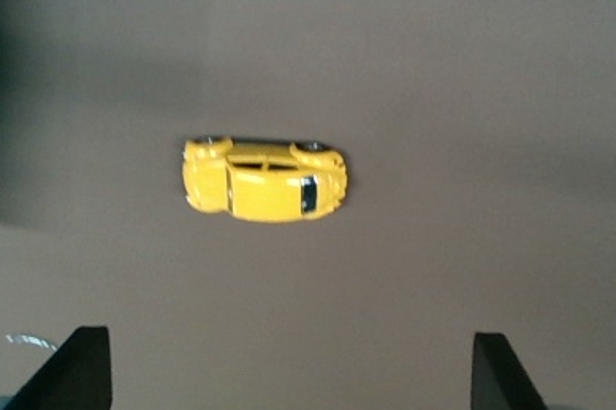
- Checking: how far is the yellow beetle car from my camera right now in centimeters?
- 37.6cm.
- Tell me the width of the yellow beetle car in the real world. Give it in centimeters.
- 5.2cm.
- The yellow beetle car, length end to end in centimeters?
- 10.7cm.
